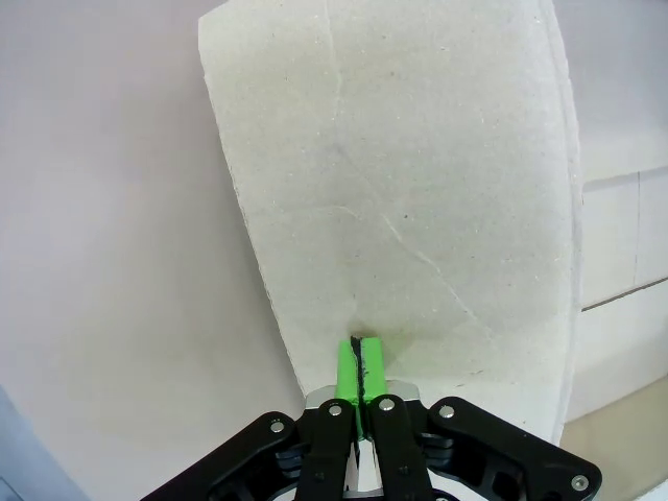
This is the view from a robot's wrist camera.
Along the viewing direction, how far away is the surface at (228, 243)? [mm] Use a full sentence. The distance from the camera to the surface at (228, 243) is 216 millimetres.
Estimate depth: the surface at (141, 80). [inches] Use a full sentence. The distance between the lens and the surface at (141, 80) is 7.2 inches.
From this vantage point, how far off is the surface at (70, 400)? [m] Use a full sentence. The surface at (70, 400) has a depth from the camera of 0.272 metres.
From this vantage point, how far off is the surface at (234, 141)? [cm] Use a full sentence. The camera sees the surface at (234, 141) at a depth of 13.9 centimetres.
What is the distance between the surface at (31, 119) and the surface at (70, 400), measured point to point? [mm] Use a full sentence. The actual distance between the surface at (31, 119) and the surface at (70, 400) is close to 245 millimetres.
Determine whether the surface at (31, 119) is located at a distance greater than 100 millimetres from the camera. yes
